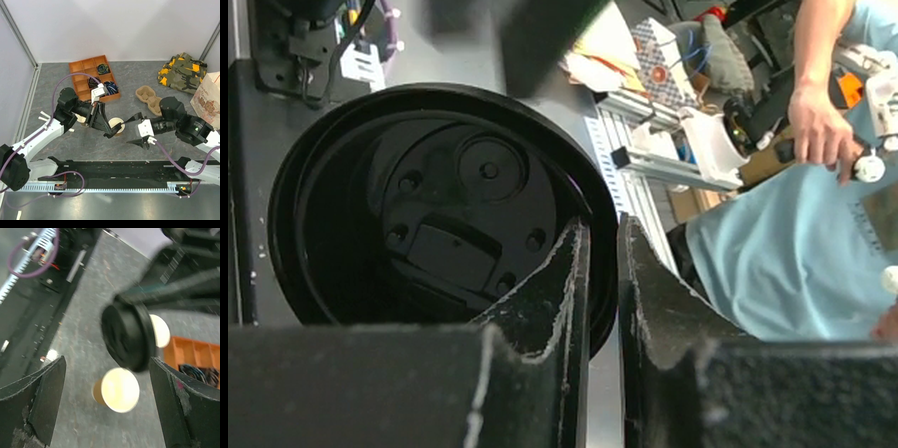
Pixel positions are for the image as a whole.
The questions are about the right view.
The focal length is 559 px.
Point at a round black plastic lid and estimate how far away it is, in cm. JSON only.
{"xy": [433, 208], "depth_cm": 15.3}
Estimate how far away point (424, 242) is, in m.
0.158
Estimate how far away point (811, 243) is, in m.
1.037
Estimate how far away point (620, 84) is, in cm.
85.7
